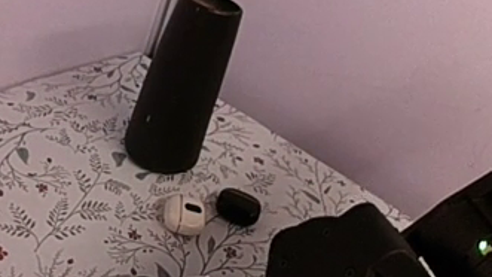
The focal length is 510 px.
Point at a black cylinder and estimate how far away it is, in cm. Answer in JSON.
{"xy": [177, 96], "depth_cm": 55.7}
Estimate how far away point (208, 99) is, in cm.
57.7
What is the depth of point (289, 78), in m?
0.82
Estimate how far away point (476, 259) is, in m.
0.27
